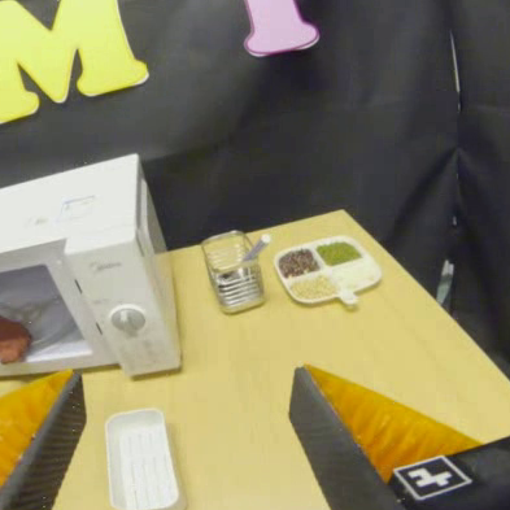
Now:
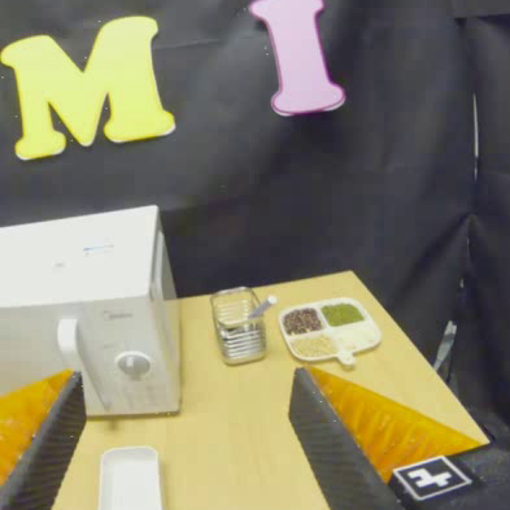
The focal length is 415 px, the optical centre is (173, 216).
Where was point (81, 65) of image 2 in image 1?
[47, 24]
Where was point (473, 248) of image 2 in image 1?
[463, 182]
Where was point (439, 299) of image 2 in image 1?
[435, 233]
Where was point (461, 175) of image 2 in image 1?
[444, 110]
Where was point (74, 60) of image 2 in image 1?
[40, 19]
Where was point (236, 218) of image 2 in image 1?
[220, 165]
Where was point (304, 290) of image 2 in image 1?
[296, 231]
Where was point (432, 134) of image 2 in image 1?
[412, 71]
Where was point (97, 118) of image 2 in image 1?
[69, 74]
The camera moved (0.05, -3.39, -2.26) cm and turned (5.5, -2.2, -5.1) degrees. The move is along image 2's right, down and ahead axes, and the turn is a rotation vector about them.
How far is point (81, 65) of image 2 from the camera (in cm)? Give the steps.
Match in image 1: (47, 24)
Lens distortion: too large to triangulate
Estimated depth ~ 85.2 cm
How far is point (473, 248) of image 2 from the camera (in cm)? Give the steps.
Match in image 1: (463, 182)
Lens distortion: too large to triangulate
Estimated depth ~ 95.0 cm
